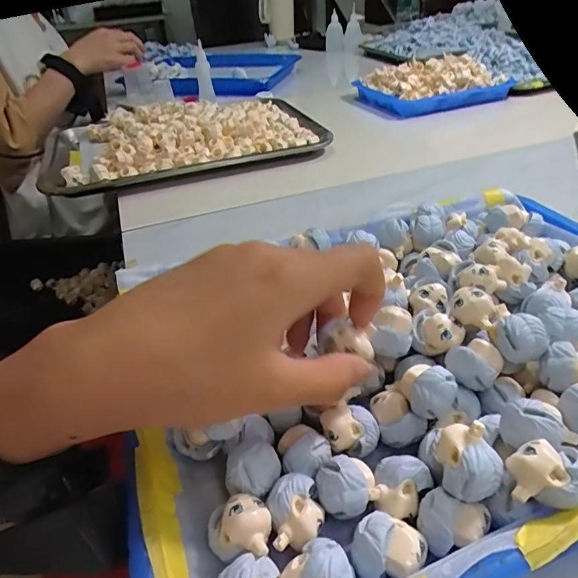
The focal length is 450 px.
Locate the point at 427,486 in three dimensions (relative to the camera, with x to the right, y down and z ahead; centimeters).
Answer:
(5.7, 8.1, 18.4)

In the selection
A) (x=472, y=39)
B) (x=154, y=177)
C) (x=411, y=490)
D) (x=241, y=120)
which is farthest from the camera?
(x=472, y=39)

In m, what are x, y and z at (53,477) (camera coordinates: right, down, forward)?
(-0.096, 0.077, 0.182)

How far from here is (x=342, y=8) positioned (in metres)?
1.064

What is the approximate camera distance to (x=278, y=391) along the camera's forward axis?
168mm

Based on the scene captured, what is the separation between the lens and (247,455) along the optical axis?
190 millimetres

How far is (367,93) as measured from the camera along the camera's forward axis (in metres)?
0.742

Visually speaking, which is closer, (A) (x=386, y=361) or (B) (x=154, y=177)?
(A) (x=386, y=361)

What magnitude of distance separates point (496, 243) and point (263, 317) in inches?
7.35

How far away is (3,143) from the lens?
69.5cm

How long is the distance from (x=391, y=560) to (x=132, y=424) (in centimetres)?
10.7

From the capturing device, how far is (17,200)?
79.3 cm

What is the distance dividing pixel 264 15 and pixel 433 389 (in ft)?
4.081

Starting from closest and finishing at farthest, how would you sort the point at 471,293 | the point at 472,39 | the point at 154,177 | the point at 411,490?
the point at 411,490 < the point at 471,293 < the point at 154,177 < the point at 472,39

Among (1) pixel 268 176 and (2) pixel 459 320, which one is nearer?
(2) pixel 459 320

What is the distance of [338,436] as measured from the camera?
205 mm

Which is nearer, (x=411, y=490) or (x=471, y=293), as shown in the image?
(x=411, y=490)

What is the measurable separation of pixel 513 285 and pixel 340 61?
1028 mm

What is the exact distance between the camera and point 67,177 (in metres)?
0.518

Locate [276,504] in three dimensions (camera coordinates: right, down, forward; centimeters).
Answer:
(-0.5, 8.7, 18.1)

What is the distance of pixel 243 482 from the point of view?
0.605 feet

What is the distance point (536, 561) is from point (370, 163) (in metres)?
0.620

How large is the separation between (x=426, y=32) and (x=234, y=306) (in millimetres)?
1027
